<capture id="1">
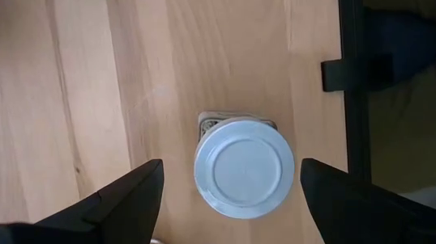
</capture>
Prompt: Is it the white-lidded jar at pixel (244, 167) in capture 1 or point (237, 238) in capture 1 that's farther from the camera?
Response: point (237, 238) in capture 1

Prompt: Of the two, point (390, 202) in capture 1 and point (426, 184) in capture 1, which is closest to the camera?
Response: point (390, 202) in capture 1

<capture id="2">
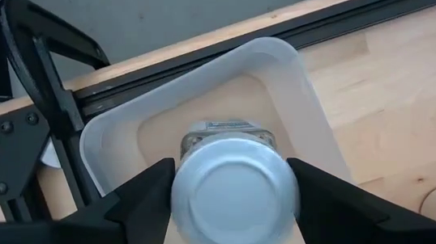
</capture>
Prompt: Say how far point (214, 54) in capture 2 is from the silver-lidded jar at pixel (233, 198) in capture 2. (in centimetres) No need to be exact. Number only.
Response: 12

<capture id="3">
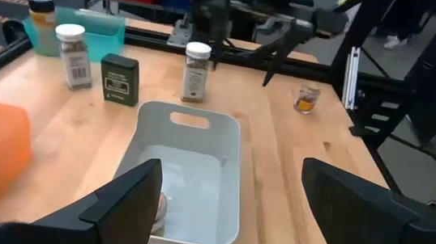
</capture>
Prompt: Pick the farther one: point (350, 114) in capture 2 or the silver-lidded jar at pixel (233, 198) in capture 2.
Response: point (350, 114) in capture 2

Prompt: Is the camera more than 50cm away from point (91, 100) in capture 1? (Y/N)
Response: N

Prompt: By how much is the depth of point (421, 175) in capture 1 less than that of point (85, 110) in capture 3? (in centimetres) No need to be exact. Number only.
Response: 20

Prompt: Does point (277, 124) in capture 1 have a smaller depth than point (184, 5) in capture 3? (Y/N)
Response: Y

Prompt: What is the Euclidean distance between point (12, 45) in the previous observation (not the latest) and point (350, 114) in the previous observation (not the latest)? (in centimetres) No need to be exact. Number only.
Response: 23

